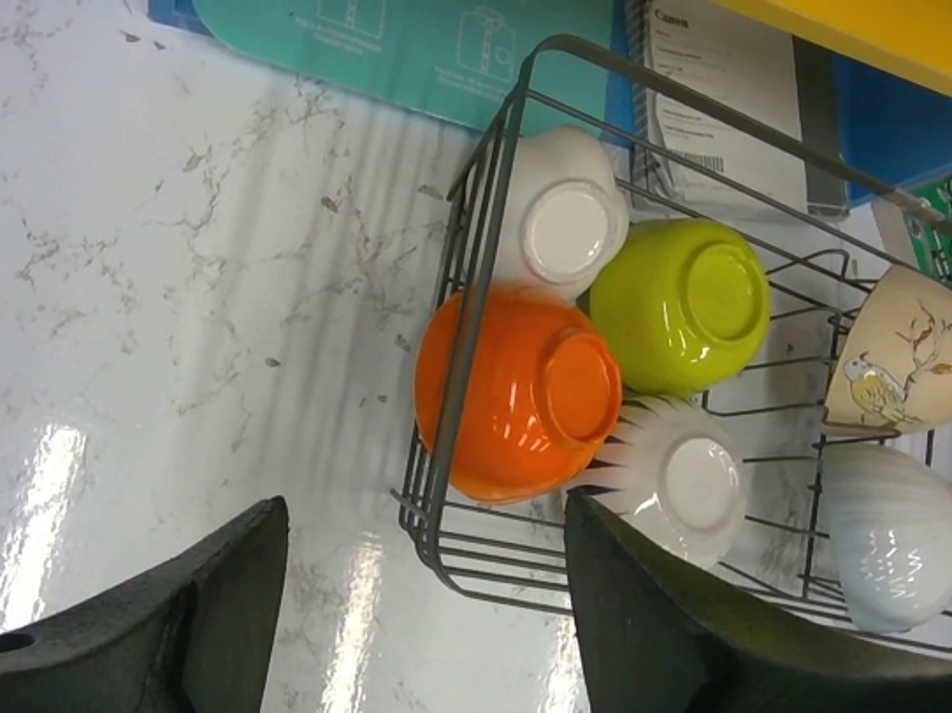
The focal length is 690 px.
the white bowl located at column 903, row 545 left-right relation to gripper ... right
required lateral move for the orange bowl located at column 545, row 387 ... right
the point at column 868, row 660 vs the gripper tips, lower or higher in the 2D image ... lower
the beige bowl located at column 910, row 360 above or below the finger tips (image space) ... above
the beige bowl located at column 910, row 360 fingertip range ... 375 millimetres
